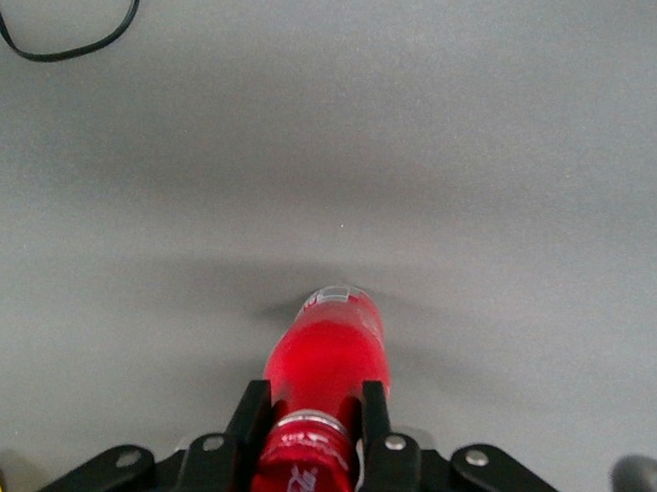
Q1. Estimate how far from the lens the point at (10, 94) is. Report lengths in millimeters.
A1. About 296 mm.

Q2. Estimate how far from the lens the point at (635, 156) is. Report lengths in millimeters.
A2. About 275 mm.

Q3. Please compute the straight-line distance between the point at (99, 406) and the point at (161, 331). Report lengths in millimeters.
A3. About 66 mm.

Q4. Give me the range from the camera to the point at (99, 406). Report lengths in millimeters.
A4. About 305 mm.

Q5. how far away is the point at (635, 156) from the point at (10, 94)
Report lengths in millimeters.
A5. About 389 mm.

